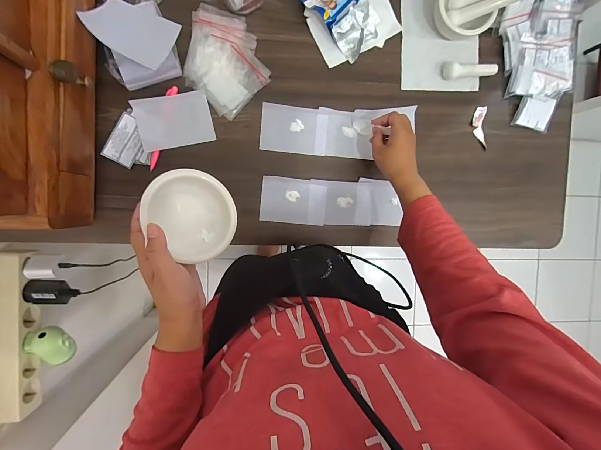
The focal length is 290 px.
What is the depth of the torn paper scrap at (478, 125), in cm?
52.0
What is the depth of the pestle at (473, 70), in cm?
49.9
